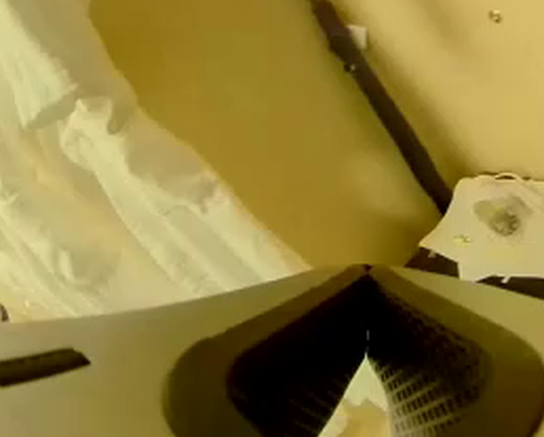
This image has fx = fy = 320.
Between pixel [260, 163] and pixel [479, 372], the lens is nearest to pixel [479, 372].
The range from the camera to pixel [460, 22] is 35.2 centimetres.
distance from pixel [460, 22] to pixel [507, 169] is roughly 32.8 centimetres
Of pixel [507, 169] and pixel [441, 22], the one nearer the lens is pixel [441, 22].
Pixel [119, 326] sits 8.3 centimetres from the camera.
